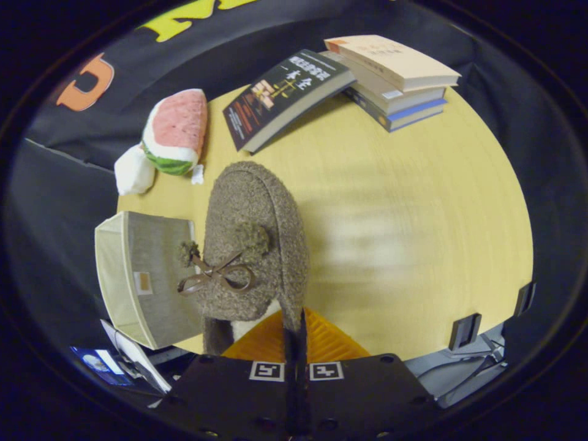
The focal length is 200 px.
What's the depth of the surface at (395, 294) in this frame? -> That's 24.8 cm.
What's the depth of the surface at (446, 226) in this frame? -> That's 23.7 cm.
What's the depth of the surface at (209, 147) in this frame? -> That's 41.4 cm.
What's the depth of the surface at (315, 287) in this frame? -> That's 29.0 cm.
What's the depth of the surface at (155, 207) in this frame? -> That's 44.6 cm.
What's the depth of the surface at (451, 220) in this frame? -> That's 23.5 cm.
